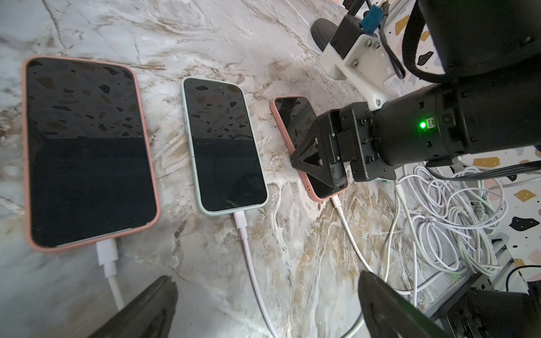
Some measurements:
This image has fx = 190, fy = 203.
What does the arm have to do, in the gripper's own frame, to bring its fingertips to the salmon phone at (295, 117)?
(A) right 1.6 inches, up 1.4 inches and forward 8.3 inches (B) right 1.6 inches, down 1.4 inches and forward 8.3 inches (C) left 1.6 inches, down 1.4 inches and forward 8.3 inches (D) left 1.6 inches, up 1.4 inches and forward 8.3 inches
A
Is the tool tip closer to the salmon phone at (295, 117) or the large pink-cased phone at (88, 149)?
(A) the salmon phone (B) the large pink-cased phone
B
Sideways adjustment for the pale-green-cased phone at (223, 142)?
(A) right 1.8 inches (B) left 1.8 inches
B
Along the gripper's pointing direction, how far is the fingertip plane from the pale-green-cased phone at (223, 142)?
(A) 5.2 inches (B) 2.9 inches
A
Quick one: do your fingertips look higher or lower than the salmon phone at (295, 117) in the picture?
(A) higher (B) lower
B
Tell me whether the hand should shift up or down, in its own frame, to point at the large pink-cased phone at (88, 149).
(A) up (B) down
A
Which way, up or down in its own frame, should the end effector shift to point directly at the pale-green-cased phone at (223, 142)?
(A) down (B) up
B
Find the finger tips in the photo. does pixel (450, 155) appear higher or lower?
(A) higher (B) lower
A
